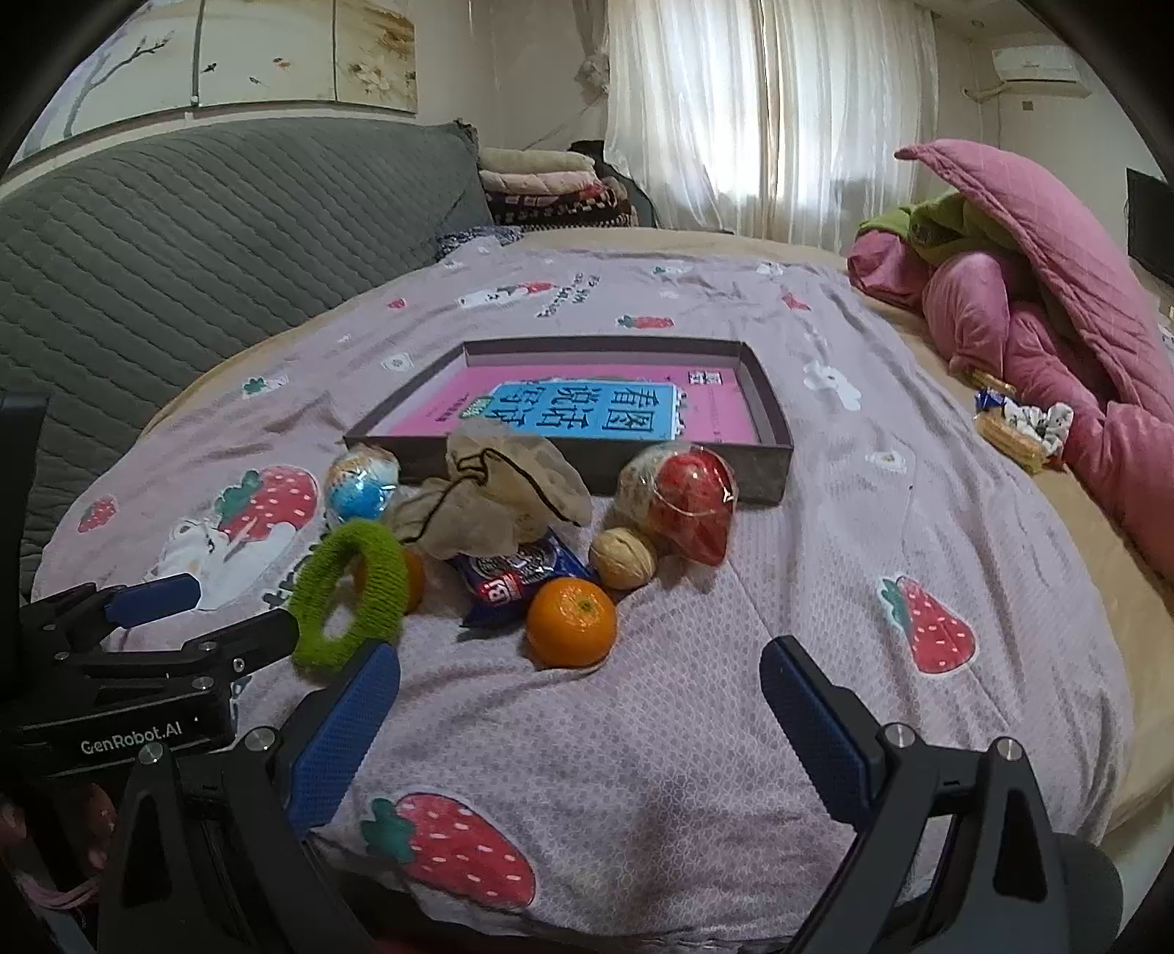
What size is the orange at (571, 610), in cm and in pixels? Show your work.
True span ~ 3.8 cm
Opposite edges: (571, 578), (571, 667)
Apparent span = 667 - 578 = 89 px
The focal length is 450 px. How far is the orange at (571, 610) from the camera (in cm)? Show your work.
Distance = focal length * true span / apparent span = 450 * 3.8 / 89 = 19.2 cm
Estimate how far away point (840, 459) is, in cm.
29.5
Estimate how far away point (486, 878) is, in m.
0.128
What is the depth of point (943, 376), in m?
0.453
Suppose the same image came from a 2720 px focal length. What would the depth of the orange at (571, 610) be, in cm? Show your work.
Distance = focal length * true span / apparent span = 2720 * 3.8 / 89 = 116.1 cm
